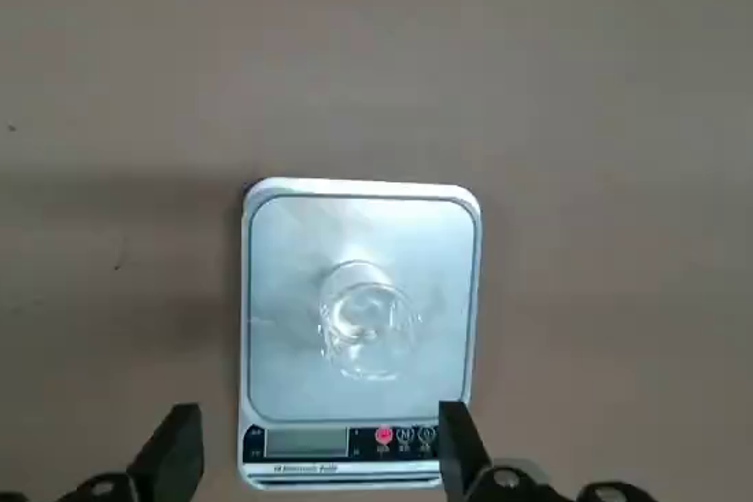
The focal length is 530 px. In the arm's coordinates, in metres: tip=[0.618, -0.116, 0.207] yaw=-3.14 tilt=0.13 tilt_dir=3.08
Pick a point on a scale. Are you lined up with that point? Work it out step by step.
Scale: pixel (361, 268)
Spot straight below the gripper: (305, 288)
Offset right in the image ≈ 0.033 m
Offset up in the image ≈ 0.011 m
Image right, in the arm's axes = (cos(yaw), sin(yaw)) = (cos(-3.14), sin(-3.14)) = (-1.000, -0.002)
Image up, in the arm's axes = (-sin(yaw), cos(yaw)) = (0.002, -1.000)
Move = offset right × image right + offset up × image up = 0.033 × (-1.000, -0.002) + 0.011 × (0.002, -1.000) = (-0.033, -0.011) m
Goal = tip + move = (0.618, -0.116) + (-0.033, -0.011) = (0.585, -0.127) m
Distance to move = √((-0.033)² + (-0.011)²) = 0.035 m
Lined up (within 0.02 m)? 0.035 ≥ 0.02, so no
